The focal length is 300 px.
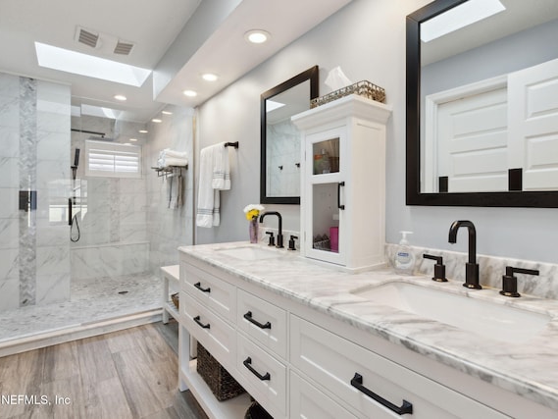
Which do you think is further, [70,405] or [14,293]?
[14,293]

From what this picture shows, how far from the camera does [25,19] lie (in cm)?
207

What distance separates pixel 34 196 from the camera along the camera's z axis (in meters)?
3.05

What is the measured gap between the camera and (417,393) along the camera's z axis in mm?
600

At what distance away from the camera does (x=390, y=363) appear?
0.65 m

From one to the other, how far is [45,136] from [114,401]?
9.01ft

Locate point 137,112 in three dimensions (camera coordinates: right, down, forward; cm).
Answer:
(-185, -127, 390)

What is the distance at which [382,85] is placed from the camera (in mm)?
1353

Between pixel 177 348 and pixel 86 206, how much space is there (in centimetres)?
232

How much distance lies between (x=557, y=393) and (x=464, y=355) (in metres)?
0.12

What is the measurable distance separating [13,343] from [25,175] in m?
1.65

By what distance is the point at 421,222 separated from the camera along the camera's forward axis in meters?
1.22

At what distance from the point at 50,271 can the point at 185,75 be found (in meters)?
2.53

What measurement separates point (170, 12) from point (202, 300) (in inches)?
76.6

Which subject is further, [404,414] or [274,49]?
[274,49]

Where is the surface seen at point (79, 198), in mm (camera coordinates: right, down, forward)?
(-2341, -126, 3500)

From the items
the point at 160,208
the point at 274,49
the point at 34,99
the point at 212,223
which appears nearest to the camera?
the point at 274,49

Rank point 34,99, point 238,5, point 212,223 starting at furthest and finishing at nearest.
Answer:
point 34,99 > point 212,223 > point 238,5

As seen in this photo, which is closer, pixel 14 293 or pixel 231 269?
pixel 231 269

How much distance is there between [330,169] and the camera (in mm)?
1306

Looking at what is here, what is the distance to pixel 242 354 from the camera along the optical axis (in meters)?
1.17

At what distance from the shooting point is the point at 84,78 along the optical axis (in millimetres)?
2971

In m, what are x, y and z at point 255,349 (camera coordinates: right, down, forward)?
(-0.09, 0.51, 1.08)
